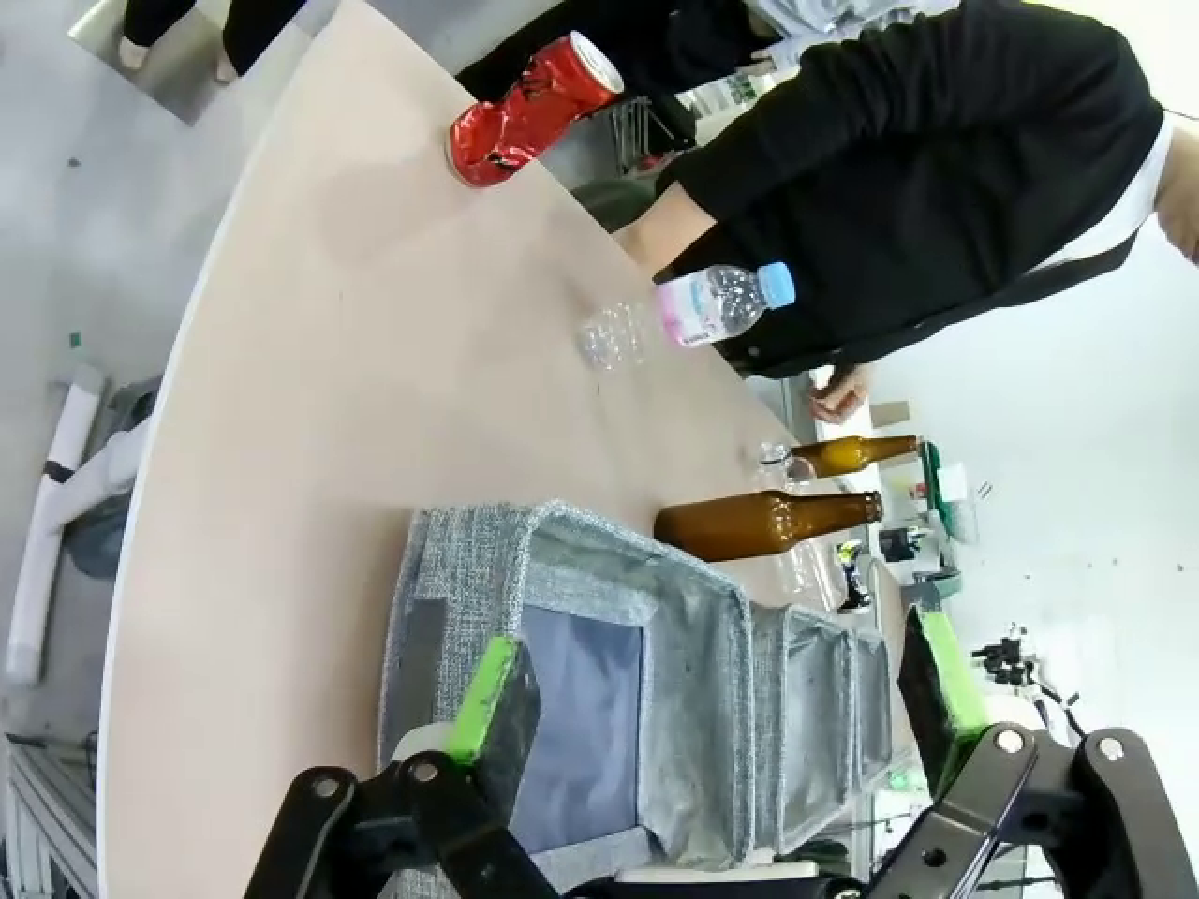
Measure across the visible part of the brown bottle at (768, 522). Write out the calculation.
Actual size ≈ 5.0 cm
Opposite edges: (764, 491), (772, 552)
Size in the image = √((772 − 764)² + (552 − 491)²) = 62 px
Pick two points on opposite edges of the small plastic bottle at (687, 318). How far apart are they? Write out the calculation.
Actual size ≈ 5.1 cm
Opposite edges: (676, 279), (696, 345)
Size in the image = √((696 − 676)² + (345 − 279)²) = 69 px
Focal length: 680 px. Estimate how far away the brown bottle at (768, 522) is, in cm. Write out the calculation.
Distance = focal length × actual size / size in the image = 680 × 5.0 / 62 = 54.8 cm
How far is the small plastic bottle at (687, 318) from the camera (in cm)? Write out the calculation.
Distance = focal length × actual size / size in the image = 680 × 5.1 / 69 = 50.3 cm
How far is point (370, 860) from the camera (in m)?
0.089
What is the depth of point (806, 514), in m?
0.522
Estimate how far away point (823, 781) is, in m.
0.717
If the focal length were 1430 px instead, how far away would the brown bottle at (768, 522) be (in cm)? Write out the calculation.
Distance = focal length × actual size / size in the image = 1430 × 5.0 / 62 = 115.3 cm
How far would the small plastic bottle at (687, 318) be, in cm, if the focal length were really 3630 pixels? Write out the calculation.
Distance = focal length × actual size / size in the image = 3630 × 5.1 / 69 = 268.3 cm
